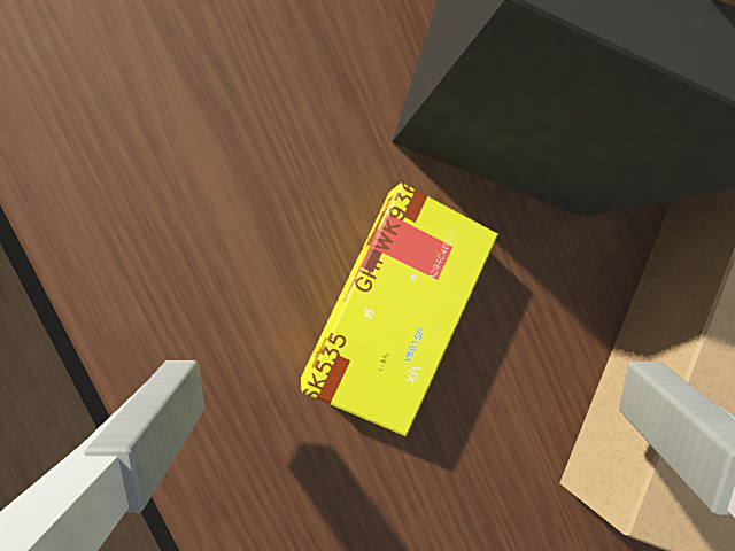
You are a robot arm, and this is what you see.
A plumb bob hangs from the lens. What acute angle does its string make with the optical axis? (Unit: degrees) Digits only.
10
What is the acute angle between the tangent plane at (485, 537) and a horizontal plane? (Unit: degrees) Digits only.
0
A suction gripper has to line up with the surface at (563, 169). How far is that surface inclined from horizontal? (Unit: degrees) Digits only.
90
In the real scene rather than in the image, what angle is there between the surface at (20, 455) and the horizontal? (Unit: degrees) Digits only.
90
